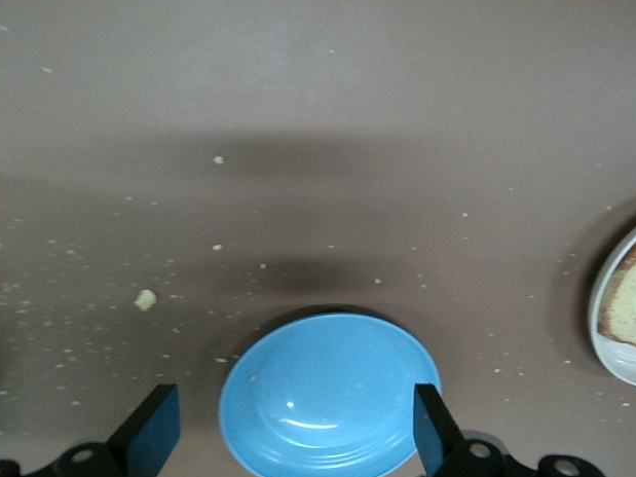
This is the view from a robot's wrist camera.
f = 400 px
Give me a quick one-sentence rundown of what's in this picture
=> A gripper's two dark fingers are at the bottom edge near a round blue dish on a crumb-covered grey-brown surface, with part of a white dish holding a piece of bread at the right.
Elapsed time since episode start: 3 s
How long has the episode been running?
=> 3 seconds
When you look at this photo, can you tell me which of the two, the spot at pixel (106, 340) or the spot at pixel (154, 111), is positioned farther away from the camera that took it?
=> spot at pixel (106, 340)
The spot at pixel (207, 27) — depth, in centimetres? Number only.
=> 27.1
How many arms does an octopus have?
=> Eight arms
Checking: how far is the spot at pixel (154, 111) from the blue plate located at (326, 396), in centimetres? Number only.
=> 28.2
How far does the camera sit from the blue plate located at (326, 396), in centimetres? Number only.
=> 37.1
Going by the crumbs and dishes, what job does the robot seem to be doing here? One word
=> Cleaning
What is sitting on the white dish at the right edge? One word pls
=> Bread
